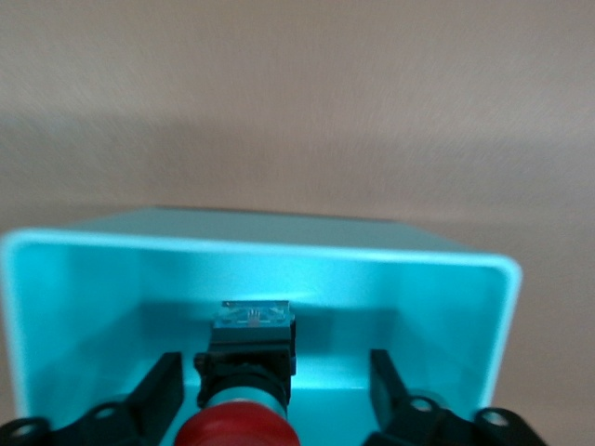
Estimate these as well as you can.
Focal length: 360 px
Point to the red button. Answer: (244, 409)
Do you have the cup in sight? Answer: no
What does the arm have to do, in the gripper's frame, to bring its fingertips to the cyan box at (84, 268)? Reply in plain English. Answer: Relative to the jaws and in their own frame, the cyan box at (84, 268) is 6.8 cm to the left, 5.0 cm up and 3.0 cm back.
